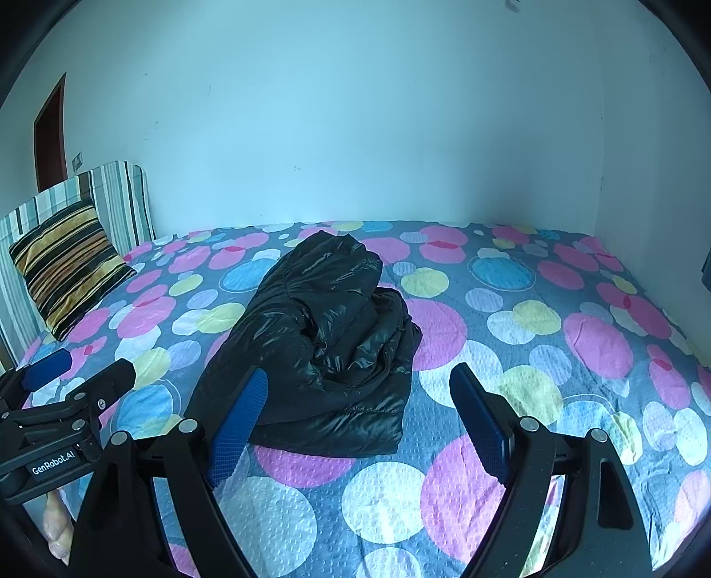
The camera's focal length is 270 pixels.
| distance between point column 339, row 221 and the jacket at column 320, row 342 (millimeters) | 707 |
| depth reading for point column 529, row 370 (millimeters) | 324 |
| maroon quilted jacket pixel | Not visible. |
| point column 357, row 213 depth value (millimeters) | 871 |
